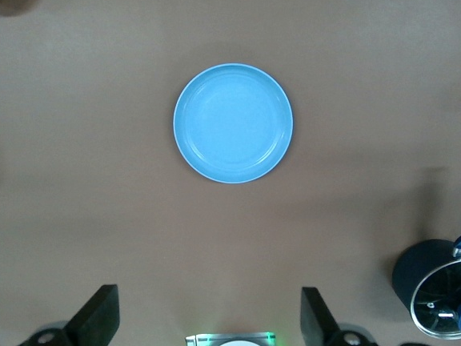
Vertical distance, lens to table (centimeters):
54
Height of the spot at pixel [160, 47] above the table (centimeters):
0
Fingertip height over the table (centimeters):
40
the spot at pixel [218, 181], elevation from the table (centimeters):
2
